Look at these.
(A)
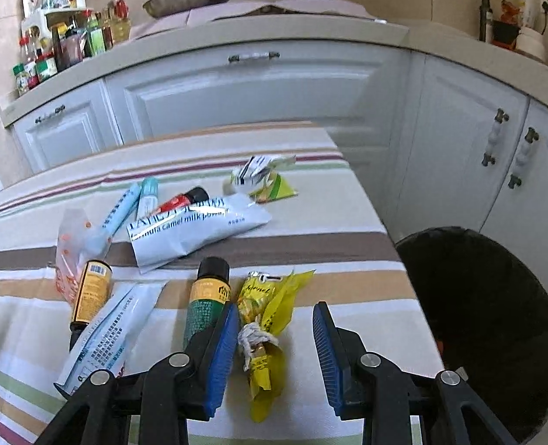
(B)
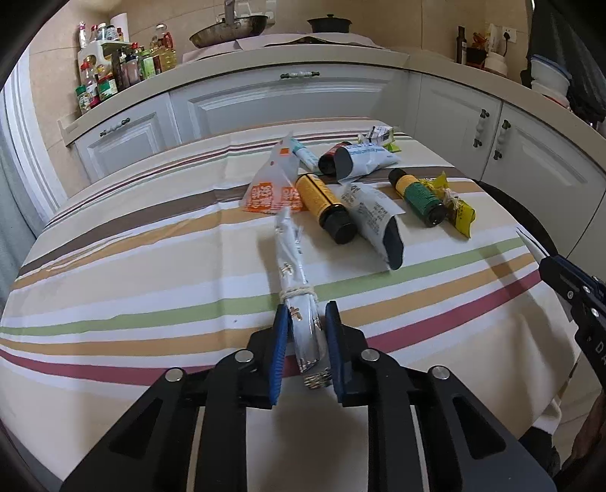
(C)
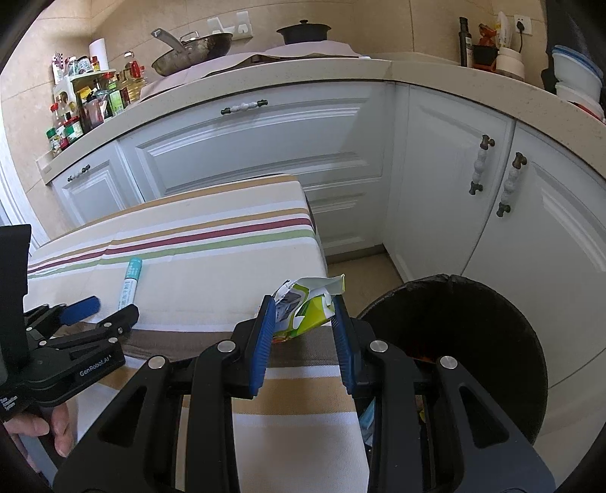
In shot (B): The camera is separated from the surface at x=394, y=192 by 0.210 m.
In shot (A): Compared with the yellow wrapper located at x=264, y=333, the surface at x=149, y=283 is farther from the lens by 0.040 m.
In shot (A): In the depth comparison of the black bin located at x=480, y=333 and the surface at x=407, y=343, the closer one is the surface at x=407, y=343.
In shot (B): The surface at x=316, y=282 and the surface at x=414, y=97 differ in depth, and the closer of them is the surface at x=316, y=282.
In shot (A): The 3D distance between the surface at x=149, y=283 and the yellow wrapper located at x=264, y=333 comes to 0.086 m.
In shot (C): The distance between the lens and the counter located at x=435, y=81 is 0.341 m.
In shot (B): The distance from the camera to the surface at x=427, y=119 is 0.628 m.
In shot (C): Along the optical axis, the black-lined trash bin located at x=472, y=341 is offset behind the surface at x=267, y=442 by 0.150 m.
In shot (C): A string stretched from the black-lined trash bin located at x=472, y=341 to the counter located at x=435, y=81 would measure 0.487 m.
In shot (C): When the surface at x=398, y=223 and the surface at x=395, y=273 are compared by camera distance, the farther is the surface at x=395, y=273.
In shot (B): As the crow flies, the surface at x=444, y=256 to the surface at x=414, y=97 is 0.800 m.
